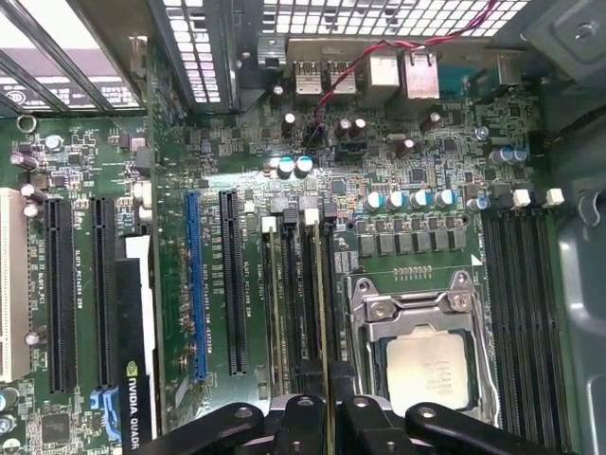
camera depth of the point at (420, 83): 18.1 centimetres
proximity winner the point at (333, 221) vs the point at (130, 310): the point at (130, 310)
viewer distance to the point at (249, 384): 18.7 centimetres
the point at (271, 208) depth estimate: 19.1 centimetres
estimated 3D distance, the point at (271, 208) to the point at (130, 310): 9.1 centimetres
the point at (28, 254) distance from viewpoint: 17.7 centimetres
camera range to the point at (365, 247): 19.6 centimetres
the point at (28, 254)–the point at (420, 83) distance: 20.6 centimetres
